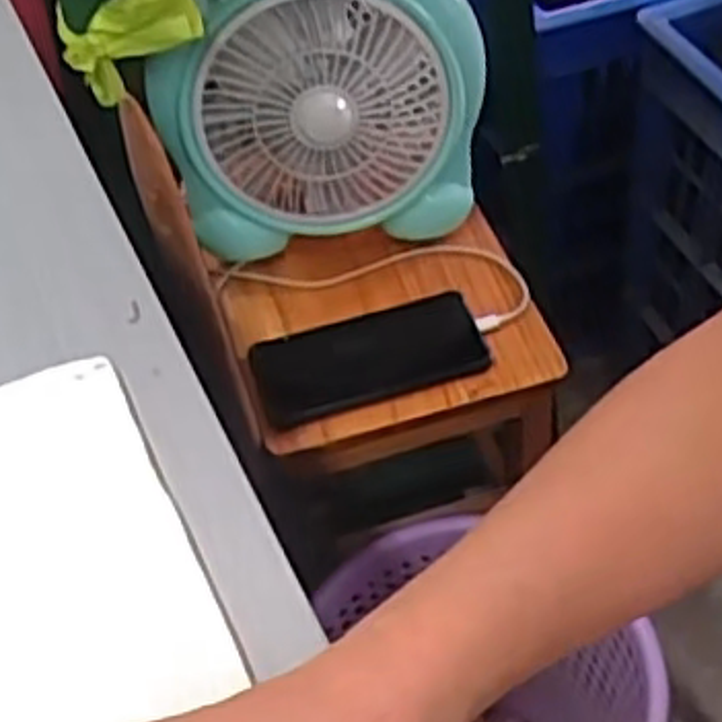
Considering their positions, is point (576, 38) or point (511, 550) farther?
point (576, 38)

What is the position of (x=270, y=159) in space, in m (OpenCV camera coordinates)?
(-0.066, -0.148, 0.850)

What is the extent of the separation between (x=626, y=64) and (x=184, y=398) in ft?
2.463

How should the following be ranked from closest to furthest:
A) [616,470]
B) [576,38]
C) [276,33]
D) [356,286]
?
1. [616,470]
2. [276,33]
3. [356,286]
4. [576,38]

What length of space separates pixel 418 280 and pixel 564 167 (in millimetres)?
301

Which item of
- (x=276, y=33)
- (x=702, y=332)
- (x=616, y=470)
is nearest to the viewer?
(x=616, y=470)

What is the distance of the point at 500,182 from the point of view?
3.591 feet

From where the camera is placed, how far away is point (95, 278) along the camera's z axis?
1.591ft

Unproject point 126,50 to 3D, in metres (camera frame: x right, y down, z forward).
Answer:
(-0.147, -0.196, 0.735)

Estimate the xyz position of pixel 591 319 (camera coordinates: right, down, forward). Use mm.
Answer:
(264, -47, 1305)

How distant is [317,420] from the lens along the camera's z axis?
80.9 cm

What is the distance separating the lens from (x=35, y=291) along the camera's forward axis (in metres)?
0.492

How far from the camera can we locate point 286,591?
0.390 meters

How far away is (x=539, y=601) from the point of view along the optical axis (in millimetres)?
326

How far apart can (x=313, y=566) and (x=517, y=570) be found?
1.882 ft

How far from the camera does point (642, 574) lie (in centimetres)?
34.9

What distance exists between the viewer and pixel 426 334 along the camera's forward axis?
977 millimetres

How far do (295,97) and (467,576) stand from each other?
0.554m

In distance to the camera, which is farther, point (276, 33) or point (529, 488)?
point (276, 33)

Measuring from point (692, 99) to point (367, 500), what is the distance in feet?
1.594

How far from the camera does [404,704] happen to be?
297 mm

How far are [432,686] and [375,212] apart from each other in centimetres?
62.1
